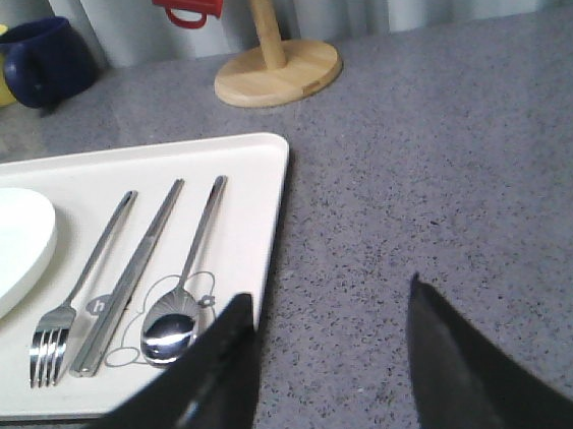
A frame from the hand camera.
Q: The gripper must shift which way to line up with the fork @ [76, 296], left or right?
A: left
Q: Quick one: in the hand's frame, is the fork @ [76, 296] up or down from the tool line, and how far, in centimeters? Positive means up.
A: -12
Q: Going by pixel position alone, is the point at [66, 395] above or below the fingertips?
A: below
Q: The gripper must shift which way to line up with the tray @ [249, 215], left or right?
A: left
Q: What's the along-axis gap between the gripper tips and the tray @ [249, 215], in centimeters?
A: 26
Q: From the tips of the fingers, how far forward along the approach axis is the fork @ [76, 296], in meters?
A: 0.21
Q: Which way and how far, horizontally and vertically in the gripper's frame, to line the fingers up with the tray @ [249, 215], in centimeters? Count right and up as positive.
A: -6, -9
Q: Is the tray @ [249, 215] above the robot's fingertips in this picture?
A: yes
